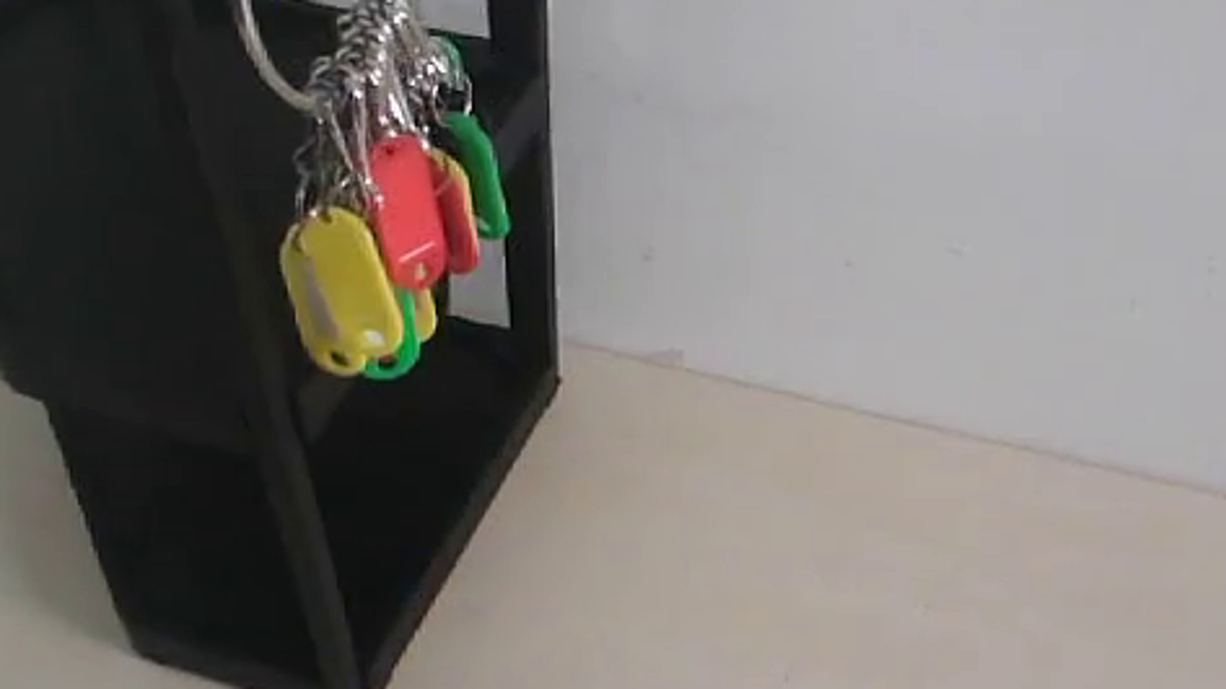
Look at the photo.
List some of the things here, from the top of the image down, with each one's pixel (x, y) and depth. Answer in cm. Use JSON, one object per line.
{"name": "green key tag", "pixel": [475, 151], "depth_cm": 42.6}
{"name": "red key tag", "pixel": [452, 182], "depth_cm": 40.6}
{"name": "red key tag", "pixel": [408, 218], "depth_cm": 38.3}
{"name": "yellow key tag", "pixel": [346, 309], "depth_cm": 38.5}
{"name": "green key tag", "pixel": [408, 356], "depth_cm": 41.6}

